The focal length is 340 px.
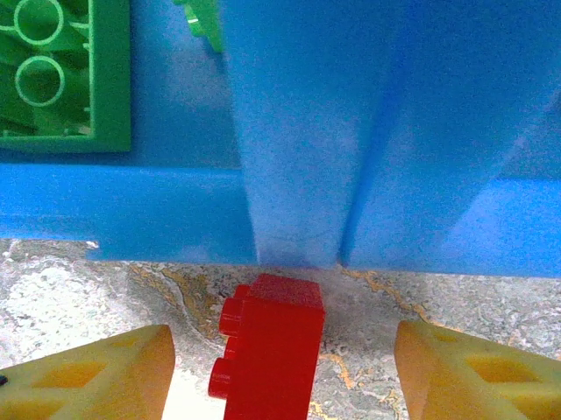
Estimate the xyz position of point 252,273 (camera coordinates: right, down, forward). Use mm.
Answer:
(-9, 20, 110)

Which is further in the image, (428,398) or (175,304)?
(175,304)

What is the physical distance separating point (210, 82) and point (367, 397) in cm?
11.1

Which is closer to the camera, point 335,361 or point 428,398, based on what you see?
point 428,398

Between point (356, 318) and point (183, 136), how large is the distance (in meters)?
0.08

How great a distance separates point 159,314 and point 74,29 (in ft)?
0.29

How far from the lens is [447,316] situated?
4.20 inches

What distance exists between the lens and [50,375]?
2.64 inches

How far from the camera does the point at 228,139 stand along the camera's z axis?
106mm

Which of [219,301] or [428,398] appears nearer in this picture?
[428,398]

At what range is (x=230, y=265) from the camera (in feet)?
0.36

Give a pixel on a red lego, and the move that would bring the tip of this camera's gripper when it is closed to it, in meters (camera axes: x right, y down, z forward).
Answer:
(272, 350), offset (-0.003, -0.003, -0.014)

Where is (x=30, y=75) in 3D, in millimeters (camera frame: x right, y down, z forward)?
(-69, -37, 92)

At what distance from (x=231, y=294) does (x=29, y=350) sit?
0.235 ft

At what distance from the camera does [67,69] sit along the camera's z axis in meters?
0.09

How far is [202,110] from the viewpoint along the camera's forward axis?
0.349 ft

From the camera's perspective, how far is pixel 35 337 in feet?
0.37

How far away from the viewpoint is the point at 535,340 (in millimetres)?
105
